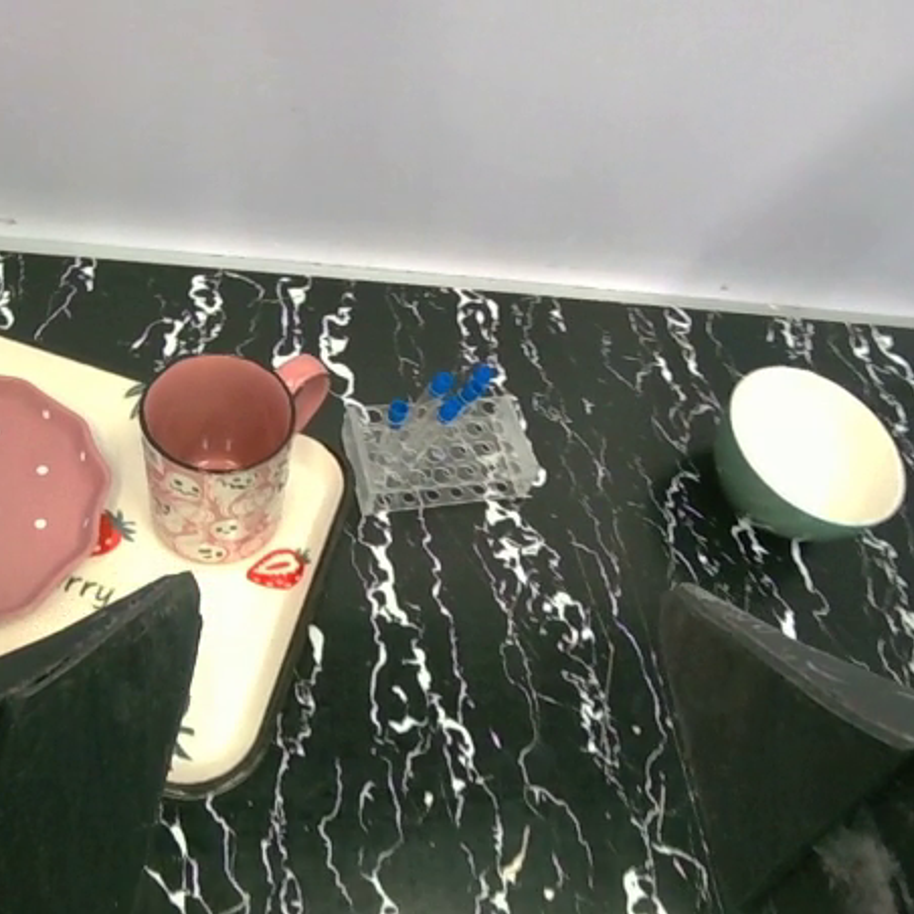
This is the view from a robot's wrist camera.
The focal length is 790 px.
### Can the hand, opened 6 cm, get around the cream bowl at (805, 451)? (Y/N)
N.

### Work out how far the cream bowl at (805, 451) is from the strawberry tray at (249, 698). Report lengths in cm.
~49.9 cm.

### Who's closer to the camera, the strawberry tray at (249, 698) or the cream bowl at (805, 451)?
The strawberry tray.

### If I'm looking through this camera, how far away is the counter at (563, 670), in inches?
~21.7 in.

